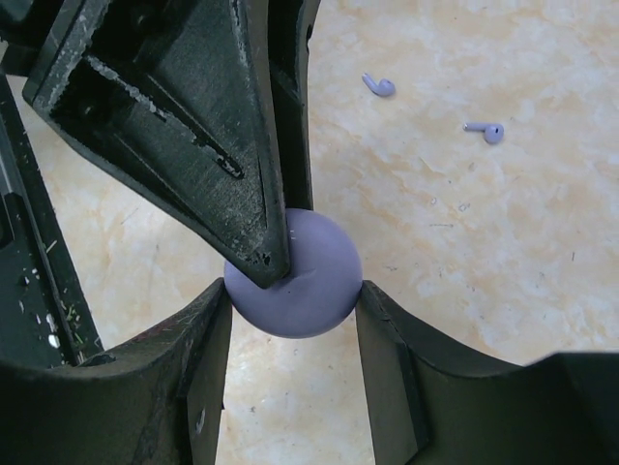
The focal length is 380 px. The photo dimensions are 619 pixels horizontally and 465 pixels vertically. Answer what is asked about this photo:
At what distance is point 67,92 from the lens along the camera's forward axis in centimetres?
9.9

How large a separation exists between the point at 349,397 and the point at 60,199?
302 millimetres

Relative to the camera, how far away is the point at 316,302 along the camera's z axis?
127 millimetres

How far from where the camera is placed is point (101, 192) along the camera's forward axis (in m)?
0.337

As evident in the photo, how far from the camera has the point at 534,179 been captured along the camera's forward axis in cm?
31.8

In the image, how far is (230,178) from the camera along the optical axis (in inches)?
4.37

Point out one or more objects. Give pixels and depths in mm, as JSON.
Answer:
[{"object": "lilac disc-shaped charging case", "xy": [309, 281], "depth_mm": 125}]

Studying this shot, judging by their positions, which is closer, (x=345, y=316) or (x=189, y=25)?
(x=189, y=25)

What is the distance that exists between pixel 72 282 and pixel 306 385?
0.214 m

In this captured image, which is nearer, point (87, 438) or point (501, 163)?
point (87, 438)

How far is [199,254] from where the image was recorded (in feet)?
1.034

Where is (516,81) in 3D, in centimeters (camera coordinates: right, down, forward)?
(19.2, -14.2, 34.6)

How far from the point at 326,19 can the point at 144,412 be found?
40.3 centimetres

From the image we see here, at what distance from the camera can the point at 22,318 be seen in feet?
1.002

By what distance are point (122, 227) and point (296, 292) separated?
10.09 inches

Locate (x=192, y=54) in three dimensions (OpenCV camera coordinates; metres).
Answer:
(-0.031, -0.049, 0.102)

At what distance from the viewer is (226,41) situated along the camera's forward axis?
9.9 cm

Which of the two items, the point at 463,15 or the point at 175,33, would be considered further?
the point at 463,15
